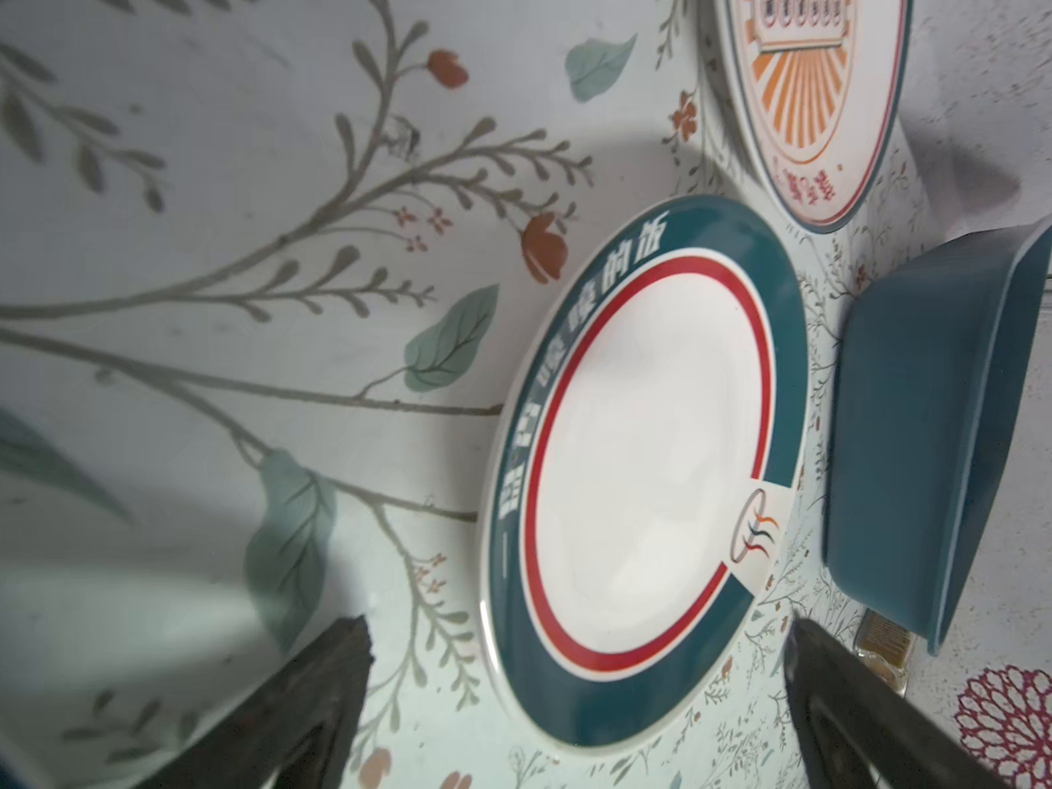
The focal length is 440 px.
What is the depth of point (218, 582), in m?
0.083
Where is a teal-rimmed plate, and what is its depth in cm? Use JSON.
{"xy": [644, 464], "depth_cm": 15.9}
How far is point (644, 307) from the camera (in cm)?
13.8
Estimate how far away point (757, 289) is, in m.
0.176
